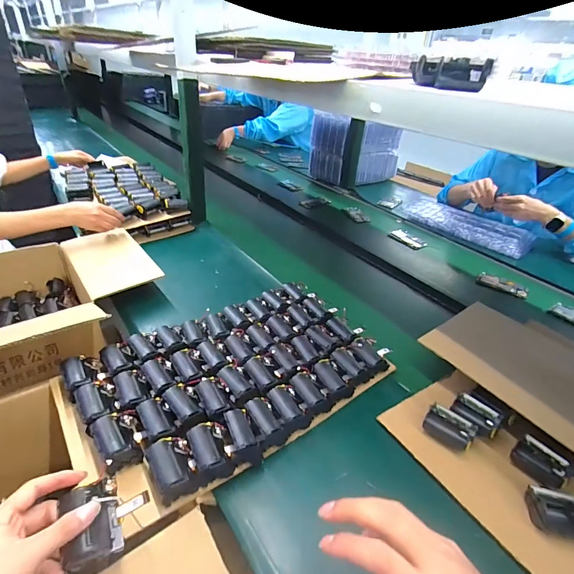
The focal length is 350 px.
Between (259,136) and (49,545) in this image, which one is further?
(259,136)

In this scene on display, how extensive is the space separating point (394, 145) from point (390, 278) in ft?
2.931

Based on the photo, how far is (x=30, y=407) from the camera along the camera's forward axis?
60.5cm

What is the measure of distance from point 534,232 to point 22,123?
183.0 centimetres

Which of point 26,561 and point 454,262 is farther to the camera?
point 454,262

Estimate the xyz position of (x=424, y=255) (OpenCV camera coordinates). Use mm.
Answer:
(439, -101, 1125)

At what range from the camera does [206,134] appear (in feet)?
6.756

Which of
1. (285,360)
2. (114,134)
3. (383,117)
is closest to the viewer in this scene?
(383,117)

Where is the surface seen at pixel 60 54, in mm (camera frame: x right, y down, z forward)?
(-1333, -1364, 2064)

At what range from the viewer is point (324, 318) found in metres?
0.711

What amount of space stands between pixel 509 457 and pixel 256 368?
0.401 metres

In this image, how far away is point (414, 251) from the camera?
3.783ft

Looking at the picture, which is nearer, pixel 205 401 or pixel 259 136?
pixel 205 401

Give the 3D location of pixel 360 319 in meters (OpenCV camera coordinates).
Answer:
(0.163, 0.072, 0.777)

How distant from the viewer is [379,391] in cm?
61.7

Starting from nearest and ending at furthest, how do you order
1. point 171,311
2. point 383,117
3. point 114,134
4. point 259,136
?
point 383,117 → point 171,311 → point 259,136 → point 114,134

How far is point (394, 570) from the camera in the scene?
231mm

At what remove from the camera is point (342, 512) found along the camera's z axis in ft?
0.899

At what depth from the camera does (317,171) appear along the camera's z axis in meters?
1.590

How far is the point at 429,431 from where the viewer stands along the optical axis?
54.6 cm

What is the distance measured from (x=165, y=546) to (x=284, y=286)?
51.1cm

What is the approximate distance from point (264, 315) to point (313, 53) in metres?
0.803

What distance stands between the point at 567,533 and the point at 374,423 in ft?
0.832
